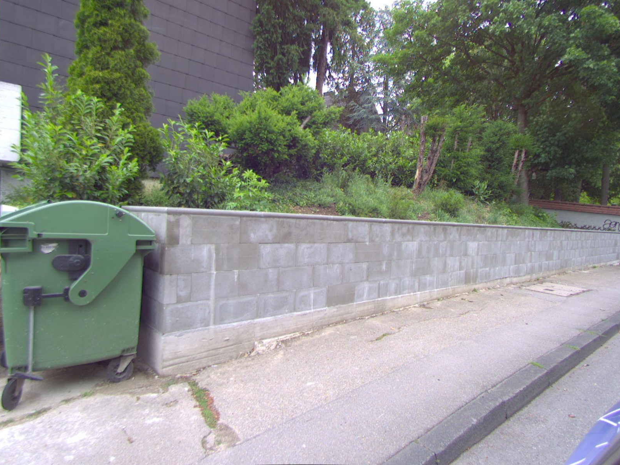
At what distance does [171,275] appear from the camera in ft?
10.9

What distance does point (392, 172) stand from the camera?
12.3 meters

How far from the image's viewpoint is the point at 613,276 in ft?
34.1

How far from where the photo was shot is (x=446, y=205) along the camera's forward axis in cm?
944

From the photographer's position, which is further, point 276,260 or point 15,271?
point 276,260

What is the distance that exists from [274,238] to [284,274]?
0.40 meters

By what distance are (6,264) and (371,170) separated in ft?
29.1

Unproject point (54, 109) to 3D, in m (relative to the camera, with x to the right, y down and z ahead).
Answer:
(-2.83, -1.31, 4.19)

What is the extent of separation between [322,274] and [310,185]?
3.57m

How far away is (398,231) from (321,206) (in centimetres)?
185

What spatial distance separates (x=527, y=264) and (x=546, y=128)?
10.9 m

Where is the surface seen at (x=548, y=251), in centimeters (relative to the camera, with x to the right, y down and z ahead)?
(589, 44, 963)

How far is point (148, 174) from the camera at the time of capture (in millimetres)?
5100

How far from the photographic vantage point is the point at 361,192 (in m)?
7.89

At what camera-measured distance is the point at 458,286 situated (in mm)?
6751

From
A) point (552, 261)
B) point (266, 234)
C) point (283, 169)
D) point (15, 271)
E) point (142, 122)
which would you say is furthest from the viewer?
point (552, 261)

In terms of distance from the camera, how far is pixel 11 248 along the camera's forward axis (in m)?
2.55

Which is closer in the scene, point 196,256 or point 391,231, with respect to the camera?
point 196,256

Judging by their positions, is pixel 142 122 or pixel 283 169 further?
pixel 283 169

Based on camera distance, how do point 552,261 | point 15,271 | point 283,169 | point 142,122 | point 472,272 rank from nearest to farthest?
1. point 15,271
2. point 142,122
3. point 472,272
4. point 283,169
5. point 552,261

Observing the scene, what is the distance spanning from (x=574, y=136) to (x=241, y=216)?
19.0 metres

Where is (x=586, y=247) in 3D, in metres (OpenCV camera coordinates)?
(8.52, 0.45, 11.99)

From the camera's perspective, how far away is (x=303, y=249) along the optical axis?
4.33 m
